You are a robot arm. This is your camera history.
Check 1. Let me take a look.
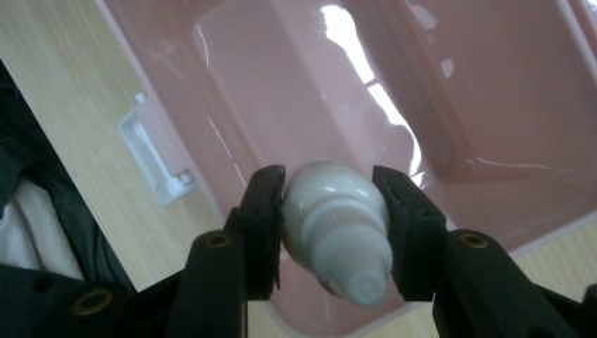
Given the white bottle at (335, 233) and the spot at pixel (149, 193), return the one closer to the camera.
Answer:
Of the white bottle at (335, 233) and the spot at pixel (149, 193), the one in front from the camera's view is the white bottle at (335, 233).
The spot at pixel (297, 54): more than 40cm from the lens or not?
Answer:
no
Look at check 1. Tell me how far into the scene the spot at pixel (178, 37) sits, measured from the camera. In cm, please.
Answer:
The scene depth at the spot at pixel (178, 37) is 22.3cm.
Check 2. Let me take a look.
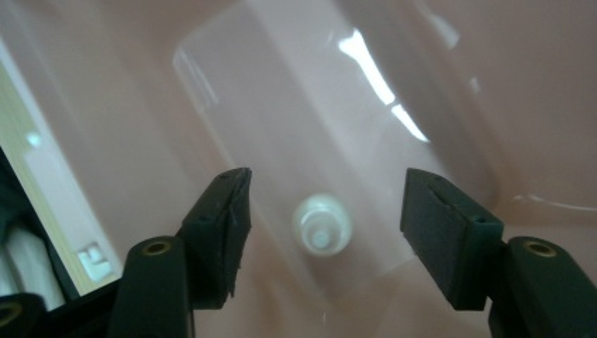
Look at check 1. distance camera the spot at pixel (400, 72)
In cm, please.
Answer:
The depth of the spot at pixel (400, 72) is 24.1cm.
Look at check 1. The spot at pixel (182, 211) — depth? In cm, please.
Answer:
The range from the camera to the spot at pixel (182, 211) is 25.8cm.
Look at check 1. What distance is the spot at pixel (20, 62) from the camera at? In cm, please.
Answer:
The camera is separated from the spot at pixel (20, 62) by 24.9cm.
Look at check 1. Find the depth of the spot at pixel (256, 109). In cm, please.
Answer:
The camera is separated from the spot at pixel (256, 109) by 24.7cm.
